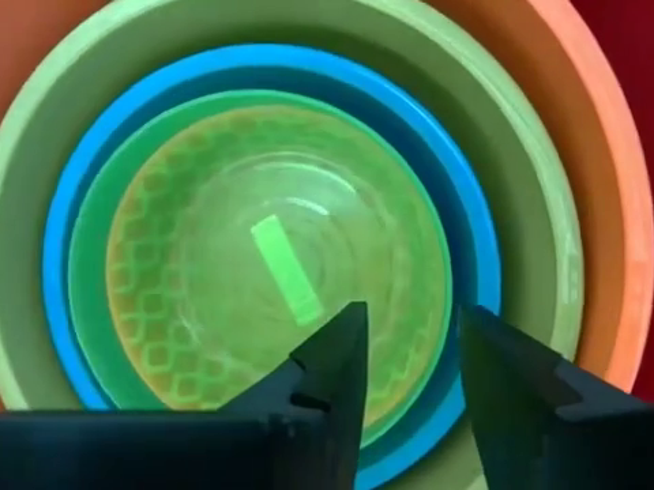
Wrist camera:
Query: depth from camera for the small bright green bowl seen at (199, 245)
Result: 17.6 centimeters
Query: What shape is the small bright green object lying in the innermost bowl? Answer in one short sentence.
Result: It is a narrow rectangular strip.
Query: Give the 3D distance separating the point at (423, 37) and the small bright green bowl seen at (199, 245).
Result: 11.0 centimeters
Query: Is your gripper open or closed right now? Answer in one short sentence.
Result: Your gripper is open.
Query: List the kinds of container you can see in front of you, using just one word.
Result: Bowls
